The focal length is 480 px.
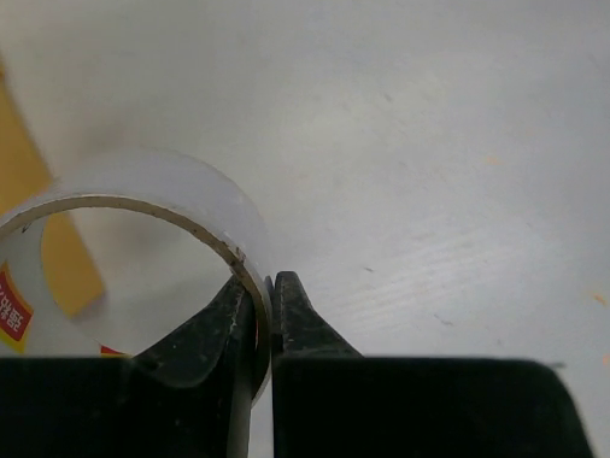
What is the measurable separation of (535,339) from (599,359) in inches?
1.60

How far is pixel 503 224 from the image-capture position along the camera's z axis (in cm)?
27.5

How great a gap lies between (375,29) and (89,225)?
19.6cm

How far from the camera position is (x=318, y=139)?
267 millimetres

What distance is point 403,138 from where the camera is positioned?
0.882 ft

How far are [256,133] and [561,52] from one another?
17.5cm

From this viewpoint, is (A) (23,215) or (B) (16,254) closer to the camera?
(A) (23,215)

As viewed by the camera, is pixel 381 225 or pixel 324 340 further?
pixel 381 225

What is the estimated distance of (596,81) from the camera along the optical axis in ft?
0.880

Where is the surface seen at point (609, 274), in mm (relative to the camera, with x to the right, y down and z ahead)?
(177, 26, 280)

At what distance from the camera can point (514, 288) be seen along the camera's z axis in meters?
0.280

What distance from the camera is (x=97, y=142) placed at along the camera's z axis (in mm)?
264

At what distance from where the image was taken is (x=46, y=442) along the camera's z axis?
3.0 centimetres

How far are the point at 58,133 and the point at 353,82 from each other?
17.0 centimetres

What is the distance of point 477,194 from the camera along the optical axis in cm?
27.3

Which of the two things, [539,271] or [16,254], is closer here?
[16,254]

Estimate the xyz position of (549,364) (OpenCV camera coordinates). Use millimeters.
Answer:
(145, 80, 285)

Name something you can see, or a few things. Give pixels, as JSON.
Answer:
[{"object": "clear tape ring", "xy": [168, 181]}]
